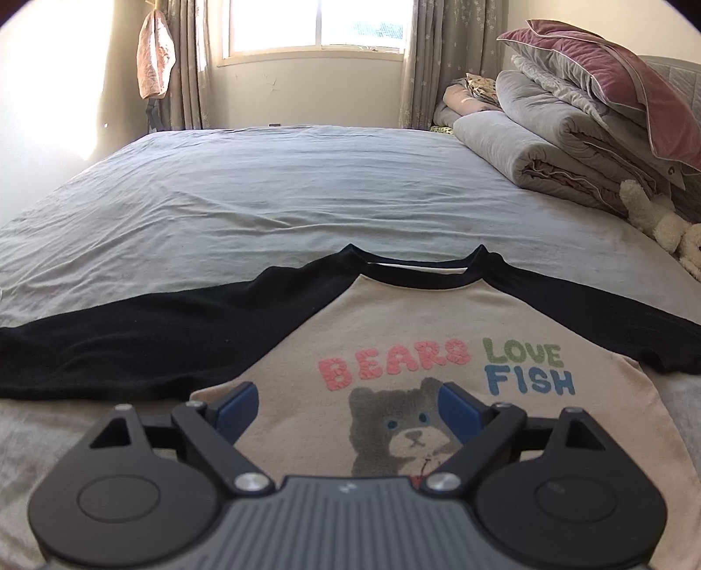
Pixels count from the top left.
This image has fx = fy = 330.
Do you think the point at (x=289, y=61) or the point at (x=555, y=265) is closer to the camera? The point at (x=555, y=265)
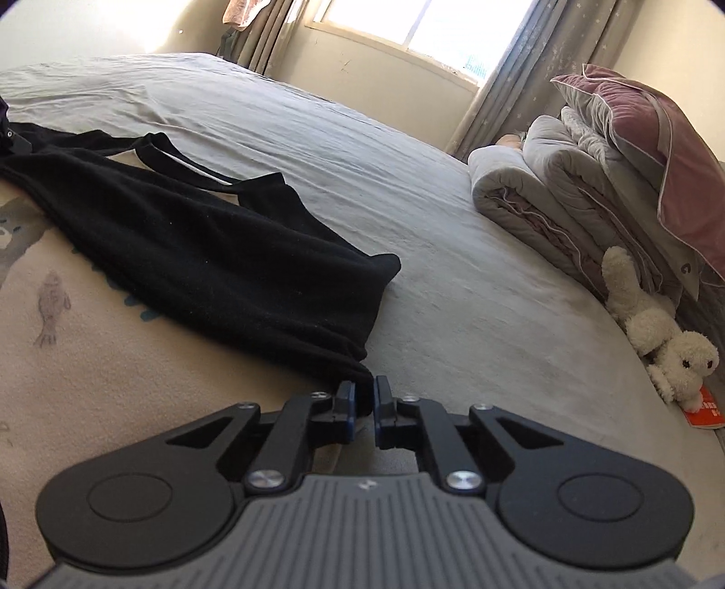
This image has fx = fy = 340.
Do you think the point at (x=183, y=266) or the point at (x=350, y=209) is closer to the camera? The point at (x=183, y=266)
